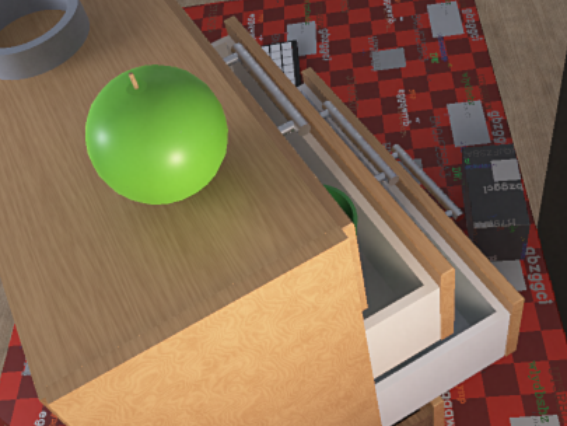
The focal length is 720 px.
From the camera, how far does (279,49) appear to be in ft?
3.930

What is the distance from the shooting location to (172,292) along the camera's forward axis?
0.400 m

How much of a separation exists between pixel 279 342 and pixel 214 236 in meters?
0.078

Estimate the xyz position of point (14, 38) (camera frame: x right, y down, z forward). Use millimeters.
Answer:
(-214, -139, 573)

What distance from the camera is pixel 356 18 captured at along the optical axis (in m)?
1.239

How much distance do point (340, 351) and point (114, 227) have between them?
0.564 ft

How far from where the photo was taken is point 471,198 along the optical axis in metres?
0.878

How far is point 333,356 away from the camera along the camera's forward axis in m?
0.489

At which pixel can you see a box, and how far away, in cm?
(494, 202), 86.8 cm

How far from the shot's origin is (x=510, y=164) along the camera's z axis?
898 millimetres

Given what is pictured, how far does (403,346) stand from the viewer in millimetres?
576

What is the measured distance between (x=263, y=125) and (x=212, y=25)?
34.14 inches

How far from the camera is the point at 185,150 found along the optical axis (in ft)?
1.278

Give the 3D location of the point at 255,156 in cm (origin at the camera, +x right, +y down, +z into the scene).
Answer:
(-1.7, -3.5, 45.1)
